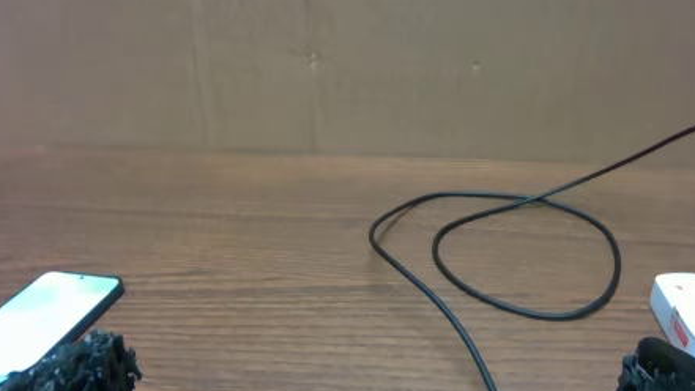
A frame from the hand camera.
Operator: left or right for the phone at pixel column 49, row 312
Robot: left
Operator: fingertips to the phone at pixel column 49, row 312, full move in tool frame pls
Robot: left by 24.7 cm, down by 17.6 cm, forward by 22.3 cm
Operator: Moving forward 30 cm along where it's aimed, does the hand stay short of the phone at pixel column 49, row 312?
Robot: no
